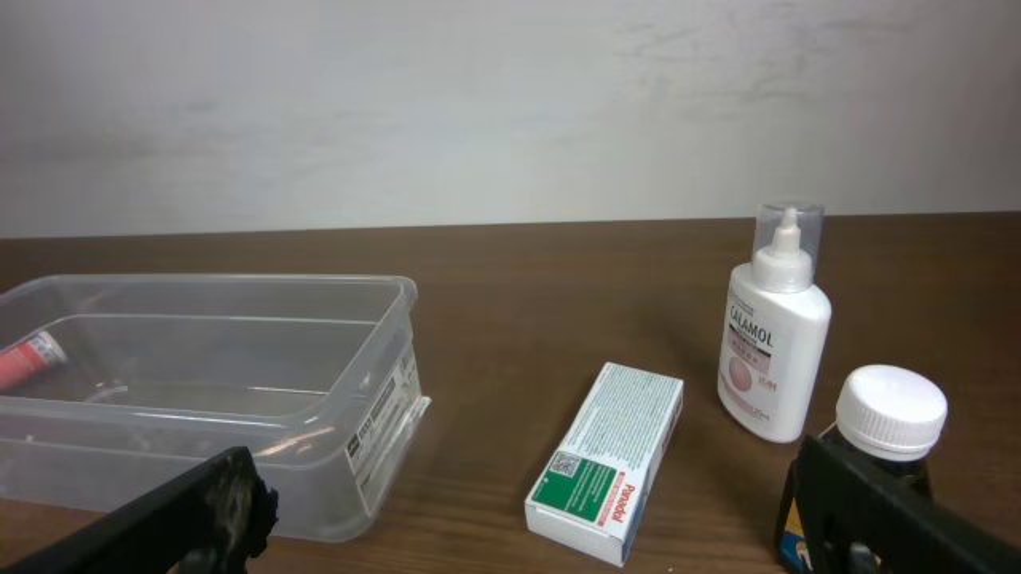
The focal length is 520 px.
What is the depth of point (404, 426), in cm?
32.5
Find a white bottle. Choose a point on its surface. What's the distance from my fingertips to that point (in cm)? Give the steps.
Where the fingertips would meet: pixel (504, 475), depth ≈ 9.5 cm
White bottle: pixel (777, 305), depth ≈ 26.6 cm
Ahead = object depth − fingertip depth = 26.6 − 9.5 = 17.1 cm
Right of the fingertips ≈ 14.1 cm
Down from the fingertips ≈ -2.4 cm
Distance = √(ahead² + right² + down²) = √(17.1² + 14.1² + (-2.4)²) = 22.3 cm
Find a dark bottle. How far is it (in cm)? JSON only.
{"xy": [890, 404], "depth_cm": 17.8}
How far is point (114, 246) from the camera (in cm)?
74.8
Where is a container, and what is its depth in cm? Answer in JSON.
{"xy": [257, 361], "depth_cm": 39.1}
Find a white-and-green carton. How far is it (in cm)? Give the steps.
Pixel: (591, 491)
Edges: (563, 440), (654, 475)
Apparent size = √((654 − 563)² + (475 − 440)²) = 97 px
True size ≈ 5.1 cm
Depth = focal length × true size / apparent size = 520 × 5.1 / 97 = 27.3 cm
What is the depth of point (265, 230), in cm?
73.0
